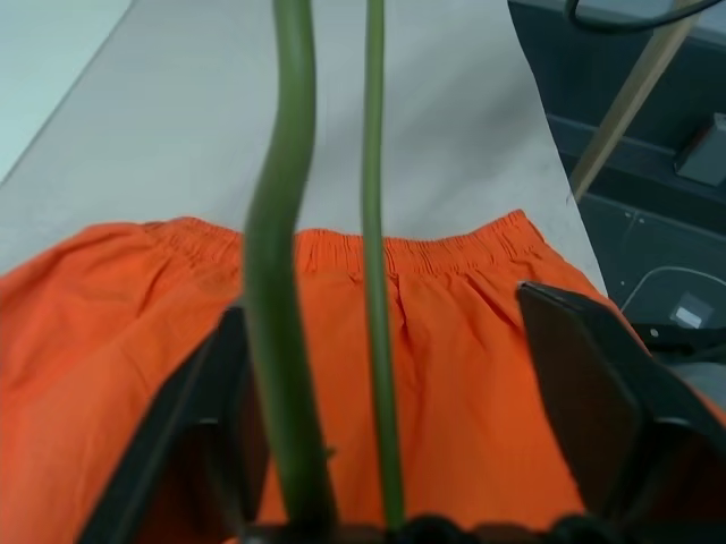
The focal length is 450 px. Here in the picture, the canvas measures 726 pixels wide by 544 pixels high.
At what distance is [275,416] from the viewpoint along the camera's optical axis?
64mm

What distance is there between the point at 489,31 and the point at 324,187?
0.280 m

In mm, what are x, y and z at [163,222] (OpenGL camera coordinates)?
(-121, 31, -270)

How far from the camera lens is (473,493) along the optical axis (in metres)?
0.192

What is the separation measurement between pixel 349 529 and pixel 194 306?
19.6 cm

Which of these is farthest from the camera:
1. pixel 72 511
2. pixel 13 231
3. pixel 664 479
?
pixel 13 231

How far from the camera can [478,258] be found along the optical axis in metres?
0.268

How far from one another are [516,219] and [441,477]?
0.160 metres

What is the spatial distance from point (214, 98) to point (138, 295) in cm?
21.1

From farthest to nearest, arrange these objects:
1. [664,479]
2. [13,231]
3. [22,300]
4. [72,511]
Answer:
[13,231]
[22,300]
[72,511]
[664,479]

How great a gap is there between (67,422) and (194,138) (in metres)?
0.226

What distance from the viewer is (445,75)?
403 mm

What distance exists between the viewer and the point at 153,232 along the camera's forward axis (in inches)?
10.20

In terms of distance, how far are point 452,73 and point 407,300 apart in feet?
0.863

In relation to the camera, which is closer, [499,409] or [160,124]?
[499,409]

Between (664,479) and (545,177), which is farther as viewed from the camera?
(545,177)

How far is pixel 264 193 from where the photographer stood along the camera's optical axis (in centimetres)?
6.5

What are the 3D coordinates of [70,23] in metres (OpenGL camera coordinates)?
(-0.290, 0.249, -0.438)

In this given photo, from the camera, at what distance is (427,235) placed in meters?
0.297

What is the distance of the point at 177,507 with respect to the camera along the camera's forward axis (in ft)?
0.209

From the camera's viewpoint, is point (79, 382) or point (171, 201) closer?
point (79, 382)

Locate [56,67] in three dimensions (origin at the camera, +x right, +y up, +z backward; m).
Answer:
(-0.274, 0.184, -0.394)

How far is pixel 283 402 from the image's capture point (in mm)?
63
